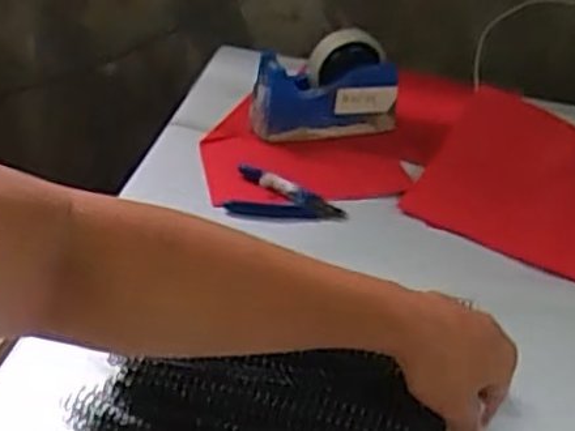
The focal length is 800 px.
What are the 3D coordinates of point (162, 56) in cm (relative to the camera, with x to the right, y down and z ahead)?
(-18.9, -24.0, 121.6)

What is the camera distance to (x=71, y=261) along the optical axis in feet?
1.228

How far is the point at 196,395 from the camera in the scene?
53.6 cm

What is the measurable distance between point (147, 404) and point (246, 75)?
57.7cm

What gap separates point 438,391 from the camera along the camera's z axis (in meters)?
0.477

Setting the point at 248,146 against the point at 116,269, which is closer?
the point at 116,269

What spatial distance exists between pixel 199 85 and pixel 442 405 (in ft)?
2.243

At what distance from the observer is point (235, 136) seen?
2.925 ft

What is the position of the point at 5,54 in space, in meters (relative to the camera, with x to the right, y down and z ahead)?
(-0.451, -0.258, 1.283)

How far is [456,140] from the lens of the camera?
0.871 metres

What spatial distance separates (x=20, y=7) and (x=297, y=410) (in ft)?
3.047

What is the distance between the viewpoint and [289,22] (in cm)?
107.9

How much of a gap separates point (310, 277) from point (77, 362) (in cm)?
21.6

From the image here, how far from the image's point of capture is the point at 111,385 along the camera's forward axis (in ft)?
1.815

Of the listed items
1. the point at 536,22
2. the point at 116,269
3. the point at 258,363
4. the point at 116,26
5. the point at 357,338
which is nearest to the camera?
the point at 116,269

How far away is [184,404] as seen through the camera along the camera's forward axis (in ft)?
1.751

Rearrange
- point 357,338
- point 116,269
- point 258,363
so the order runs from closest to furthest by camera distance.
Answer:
1. point 116,269
2. point 357,338
3. point 258,363

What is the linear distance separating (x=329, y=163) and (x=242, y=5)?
341mm

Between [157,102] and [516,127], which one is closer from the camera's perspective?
[516,127]

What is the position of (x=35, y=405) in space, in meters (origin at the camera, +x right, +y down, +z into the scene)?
(-0.171, 0.130, 0.547)

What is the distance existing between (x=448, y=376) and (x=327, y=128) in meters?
0.481

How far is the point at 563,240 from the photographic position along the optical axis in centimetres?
82.2

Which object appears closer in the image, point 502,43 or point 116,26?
point 502,43
